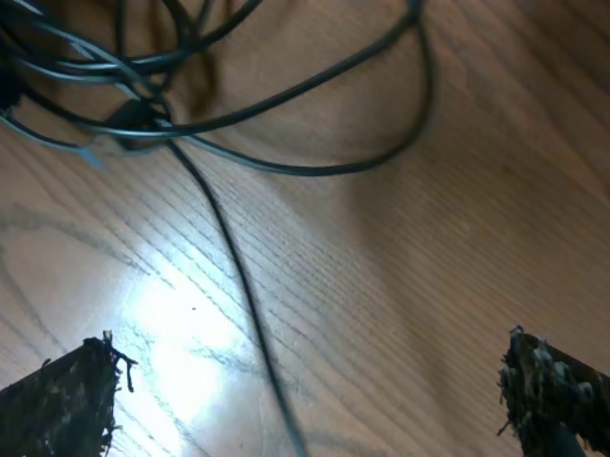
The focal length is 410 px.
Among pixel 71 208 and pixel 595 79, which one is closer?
pixel 595 79

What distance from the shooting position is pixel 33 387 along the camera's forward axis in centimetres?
7.0

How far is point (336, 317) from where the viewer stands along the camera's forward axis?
0.756ft

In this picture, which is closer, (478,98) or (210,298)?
(478,98)

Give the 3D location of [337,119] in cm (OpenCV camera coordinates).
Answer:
(1.7, -5.7, 21.7)

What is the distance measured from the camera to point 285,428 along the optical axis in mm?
240

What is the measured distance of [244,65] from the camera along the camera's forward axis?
21.6cm

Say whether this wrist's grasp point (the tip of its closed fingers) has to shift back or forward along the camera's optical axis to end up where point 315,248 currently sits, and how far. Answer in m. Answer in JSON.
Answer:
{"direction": "forward", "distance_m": 0.131}

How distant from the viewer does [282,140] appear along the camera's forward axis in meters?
0.220

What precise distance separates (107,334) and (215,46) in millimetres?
174

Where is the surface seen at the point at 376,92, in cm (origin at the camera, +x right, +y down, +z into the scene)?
(3.7, -7.1, 21.4)

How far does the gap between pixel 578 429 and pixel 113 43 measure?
0.820ft

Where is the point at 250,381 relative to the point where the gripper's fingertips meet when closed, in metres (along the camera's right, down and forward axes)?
(-0.030, 0.054, 0.143)

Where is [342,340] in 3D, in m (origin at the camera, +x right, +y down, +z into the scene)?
(0.021, 0.063, 0.232)

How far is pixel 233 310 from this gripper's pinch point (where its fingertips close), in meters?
0.144

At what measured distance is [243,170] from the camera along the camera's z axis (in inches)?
8.79

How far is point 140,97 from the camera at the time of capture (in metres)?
0.218

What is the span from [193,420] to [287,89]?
0.198 meters

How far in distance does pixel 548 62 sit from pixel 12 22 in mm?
284

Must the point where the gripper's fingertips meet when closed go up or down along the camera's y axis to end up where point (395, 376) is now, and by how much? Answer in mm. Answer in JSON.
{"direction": "down", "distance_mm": 49}

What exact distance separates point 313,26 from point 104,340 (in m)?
0.212

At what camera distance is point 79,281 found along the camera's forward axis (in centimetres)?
23.7

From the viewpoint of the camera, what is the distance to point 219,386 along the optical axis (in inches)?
9.43

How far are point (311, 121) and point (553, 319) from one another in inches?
6.64

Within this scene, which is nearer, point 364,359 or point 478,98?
point 478,98
